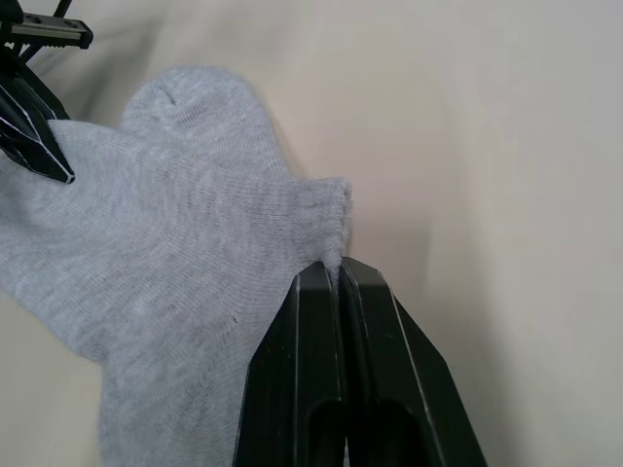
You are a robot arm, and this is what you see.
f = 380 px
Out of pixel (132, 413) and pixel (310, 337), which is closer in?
Pretty sure it's pixel (310, 337).
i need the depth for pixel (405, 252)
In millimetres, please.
About 109 mm.
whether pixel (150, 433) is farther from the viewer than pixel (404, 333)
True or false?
true
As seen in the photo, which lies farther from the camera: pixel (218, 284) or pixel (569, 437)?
Pixel (218, 284), I'd say.
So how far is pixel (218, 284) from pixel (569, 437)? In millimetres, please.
approx 90 mm
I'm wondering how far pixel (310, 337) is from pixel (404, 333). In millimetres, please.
~17 mm
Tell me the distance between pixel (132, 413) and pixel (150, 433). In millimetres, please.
Just about 8 mm.
